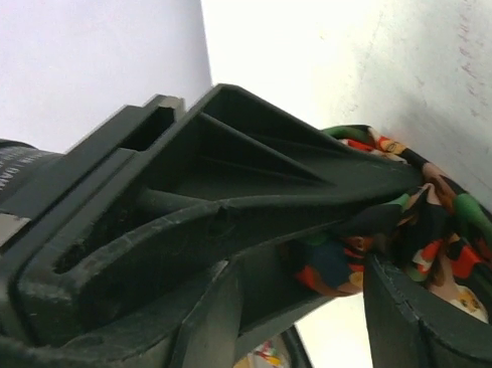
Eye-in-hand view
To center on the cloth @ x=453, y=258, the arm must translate right.
